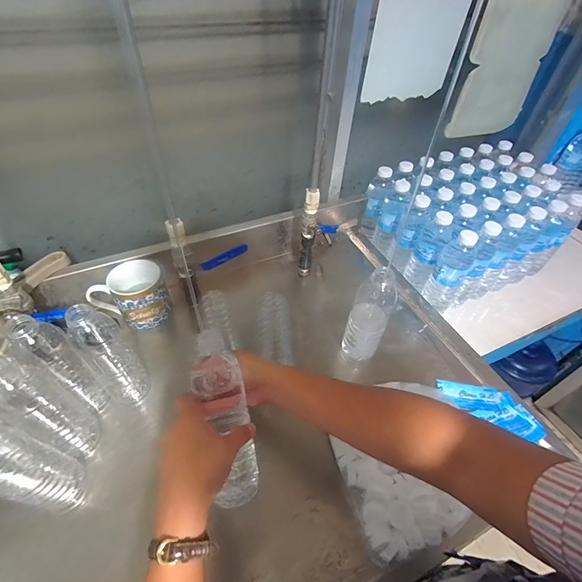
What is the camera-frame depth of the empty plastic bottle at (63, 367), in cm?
46.8
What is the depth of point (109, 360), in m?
0.462
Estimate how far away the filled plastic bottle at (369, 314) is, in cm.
55.7
